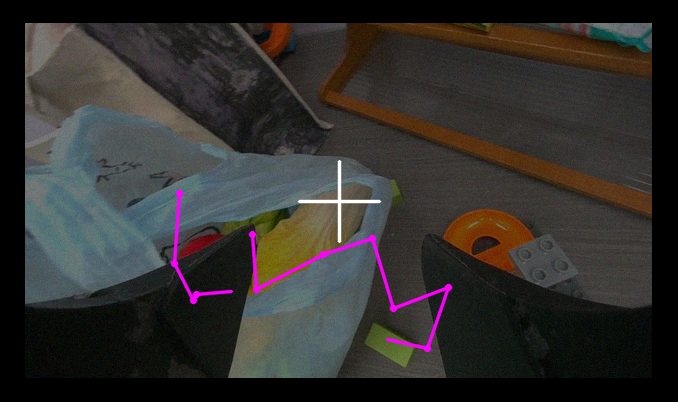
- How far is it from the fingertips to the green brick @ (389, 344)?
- about 24.6 cm
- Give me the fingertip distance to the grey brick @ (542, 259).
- about 16.3 cm
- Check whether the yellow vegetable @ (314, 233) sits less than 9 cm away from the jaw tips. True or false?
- false
